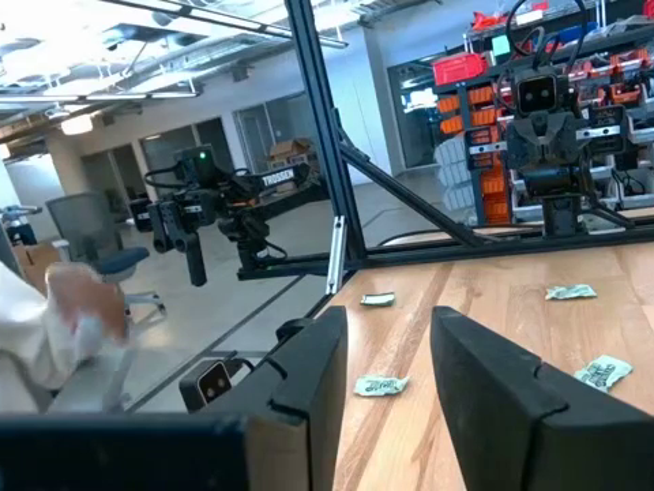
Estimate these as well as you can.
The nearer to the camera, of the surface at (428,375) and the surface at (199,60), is the surface at (428,375).
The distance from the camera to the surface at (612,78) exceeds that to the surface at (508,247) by 120.7 cm.
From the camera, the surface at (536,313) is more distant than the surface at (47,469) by 46.8 cm.
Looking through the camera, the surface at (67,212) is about 362.4 cm away.
